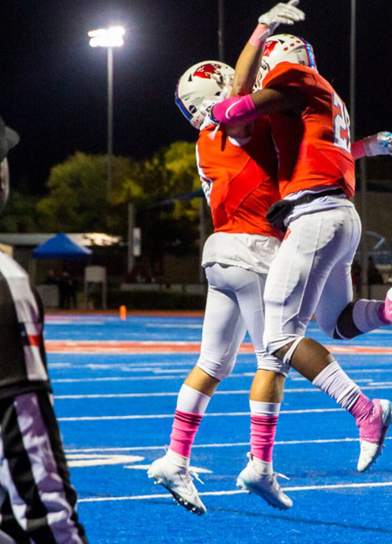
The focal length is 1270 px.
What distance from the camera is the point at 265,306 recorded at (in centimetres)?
651

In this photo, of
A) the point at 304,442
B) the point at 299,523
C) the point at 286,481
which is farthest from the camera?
the point at 304,442

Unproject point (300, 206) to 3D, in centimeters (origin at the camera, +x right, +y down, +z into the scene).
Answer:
(53, -33, 643)

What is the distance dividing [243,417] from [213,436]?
5.51 ft

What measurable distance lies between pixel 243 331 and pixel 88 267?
41825mm

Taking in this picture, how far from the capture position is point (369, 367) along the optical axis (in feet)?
64.5

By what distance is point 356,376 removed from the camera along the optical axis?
1773cm

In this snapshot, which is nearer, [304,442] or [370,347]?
[304,442]

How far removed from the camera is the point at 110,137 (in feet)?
181

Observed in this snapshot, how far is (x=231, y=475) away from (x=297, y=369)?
3148 millimetres

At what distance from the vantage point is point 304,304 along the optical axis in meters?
6.45

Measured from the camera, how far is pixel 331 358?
6.51m

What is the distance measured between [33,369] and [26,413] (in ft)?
0.33

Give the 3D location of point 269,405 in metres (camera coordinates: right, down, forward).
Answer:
(0.37, 0.69, 6.55)

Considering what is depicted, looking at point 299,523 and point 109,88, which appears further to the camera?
point 109,88

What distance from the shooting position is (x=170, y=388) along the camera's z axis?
1668 centimetres

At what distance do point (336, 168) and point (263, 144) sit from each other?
443 mm

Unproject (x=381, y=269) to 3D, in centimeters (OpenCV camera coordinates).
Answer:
(986, -13, 6773)

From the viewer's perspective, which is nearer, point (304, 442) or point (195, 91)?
point (195, 91)

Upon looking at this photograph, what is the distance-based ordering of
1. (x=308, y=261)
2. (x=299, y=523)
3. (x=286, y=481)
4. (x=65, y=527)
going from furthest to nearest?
(x=286, y=481)
(x=299, y=523)
(x=308, y=261)
(x=65, y=527)

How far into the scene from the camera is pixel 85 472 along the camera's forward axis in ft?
31.2

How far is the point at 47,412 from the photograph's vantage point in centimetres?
298

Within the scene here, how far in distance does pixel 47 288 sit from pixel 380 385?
34372 mm
